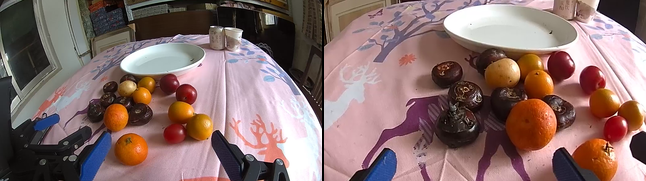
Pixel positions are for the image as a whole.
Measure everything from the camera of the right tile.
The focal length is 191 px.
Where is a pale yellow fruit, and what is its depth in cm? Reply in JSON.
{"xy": [502, 72], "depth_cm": 21.1}
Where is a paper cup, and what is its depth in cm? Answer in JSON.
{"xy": [587, 6], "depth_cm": 40.3}
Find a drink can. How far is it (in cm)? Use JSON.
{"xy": [564, 3], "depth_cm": 42.1}
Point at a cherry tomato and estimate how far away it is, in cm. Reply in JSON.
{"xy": [615, 129], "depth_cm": 15.7}
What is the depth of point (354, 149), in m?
0.174
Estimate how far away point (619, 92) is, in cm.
22.3
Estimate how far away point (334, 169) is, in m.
0.152
